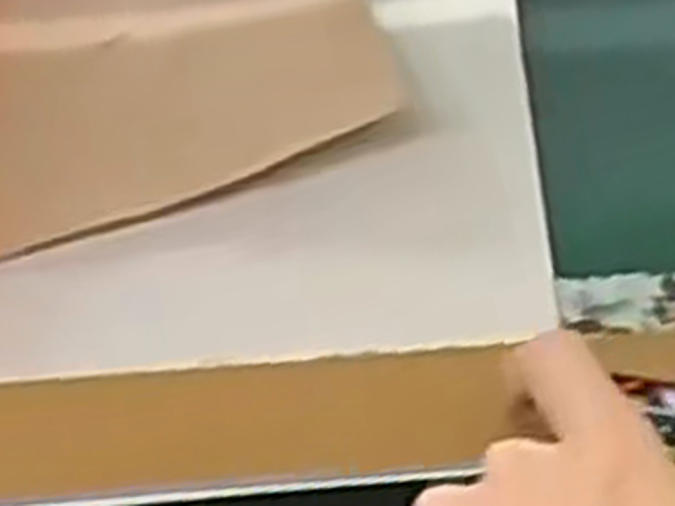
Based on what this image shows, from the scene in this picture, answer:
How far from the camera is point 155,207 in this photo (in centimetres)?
60.1

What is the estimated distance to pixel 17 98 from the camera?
643mm

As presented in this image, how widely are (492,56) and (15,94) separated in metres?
0.204

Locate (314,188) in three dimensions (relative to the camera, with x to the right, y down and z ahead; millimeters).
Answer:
(-9, -26, 597)

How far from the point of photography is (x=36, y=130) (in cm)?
63.0

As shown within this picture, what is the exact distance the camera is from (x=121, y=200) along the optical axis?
603 millimetres

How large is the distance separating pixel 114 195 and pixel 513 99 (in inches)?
6.62

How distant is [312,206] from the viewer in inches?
23.32

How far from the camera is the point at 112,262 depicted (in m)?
0.581

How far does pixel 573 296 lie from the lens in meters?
0.541

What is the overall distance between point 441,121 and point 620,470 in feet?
0.923

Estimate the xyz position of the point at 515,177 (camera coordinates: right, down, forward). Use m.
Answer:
(0.072, -0.031, 0.581)

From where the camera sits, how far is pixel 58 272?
1.898 feet

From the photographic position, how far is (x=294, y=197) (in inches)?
23.44

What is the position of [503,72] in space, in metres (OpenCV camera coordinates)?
(0.071, -0.077, 0.611)

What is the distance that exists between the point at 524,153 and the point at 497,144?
0.47 inches

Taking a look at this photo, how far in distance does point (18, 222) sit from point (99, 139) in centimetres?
5.0
